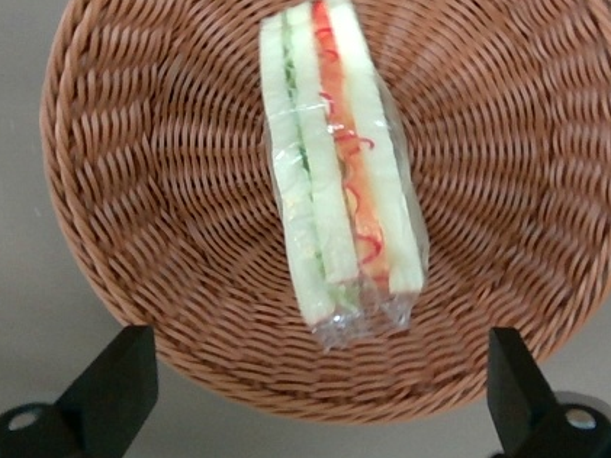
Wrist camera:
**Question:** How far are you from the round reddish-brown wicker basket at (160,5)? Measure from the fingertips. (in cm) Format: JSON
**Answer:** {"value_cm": 19.2}

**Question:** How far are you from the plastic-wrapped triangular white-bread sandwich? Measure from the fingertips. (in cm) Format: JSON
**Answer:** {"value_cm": 7.5}

